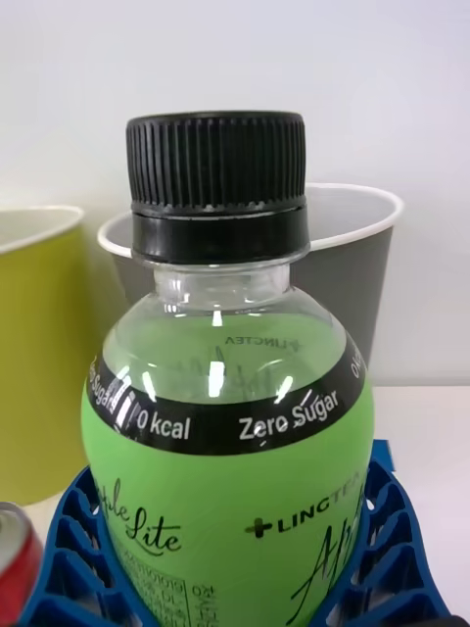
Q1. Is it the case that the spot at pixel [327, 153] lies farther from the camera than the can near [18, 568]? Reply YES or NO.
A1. YES

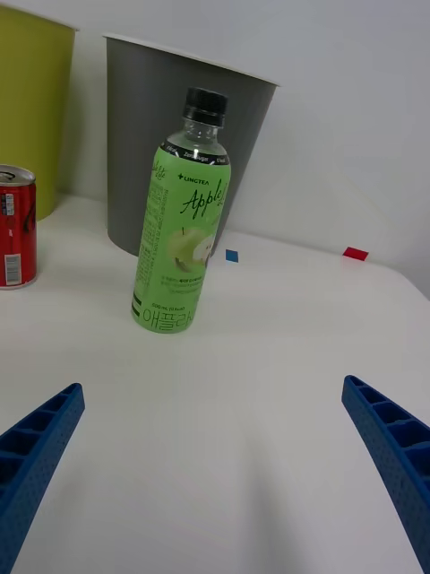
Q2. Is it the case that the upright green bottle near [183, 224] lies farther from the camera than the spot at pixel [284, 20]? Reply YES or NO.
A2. NO

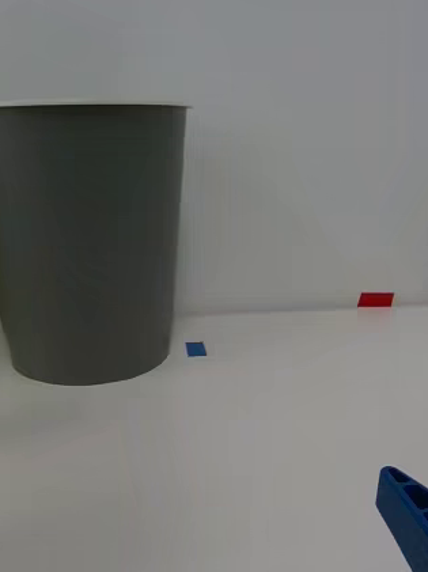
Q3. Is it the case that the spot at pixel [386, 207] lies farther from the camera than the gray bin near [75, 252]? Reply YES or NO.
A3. YES

